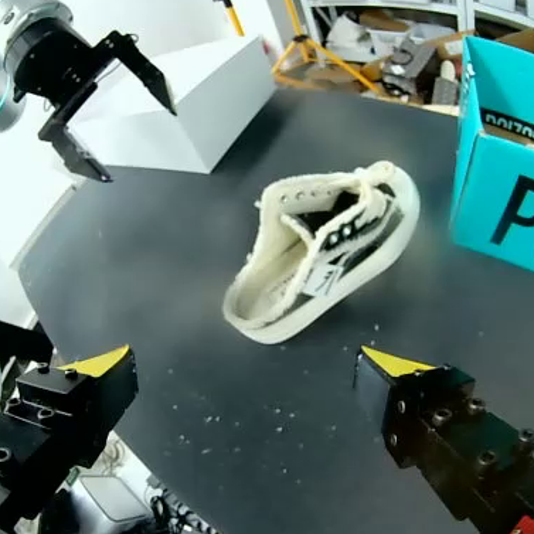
Hey, how wide's the shoe? Spell it out. -> five inches
